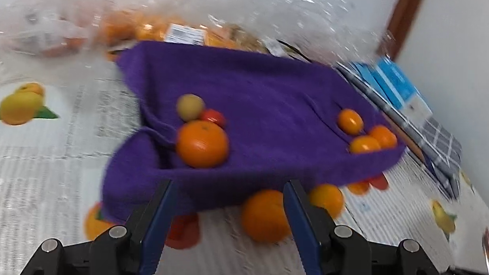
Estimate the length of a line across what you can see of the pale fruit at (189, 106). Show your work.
Actual size: about 2.7 cm
Opposite edges: (177, 111), (203, 102)
Size in the image = sqrt((203 - 177)^2 + (111 - 102)^2) = 28 px
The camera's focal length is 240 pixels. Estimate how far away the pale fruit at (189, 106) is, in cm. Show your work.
Distance from the camera = focal length * actual size / size in the image = 240 * 2.7 / 28 = 23.1 cm
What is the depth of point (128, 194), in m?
0.137
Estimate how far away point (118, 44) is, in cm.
33.8
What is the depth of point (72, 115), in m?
0.200
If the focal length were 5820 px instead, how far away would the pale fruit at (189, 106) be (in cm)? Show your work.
Distance from the camera = focal length * actual size / size in the image = 5820 * 2.7 / 28 = 561.2 cm
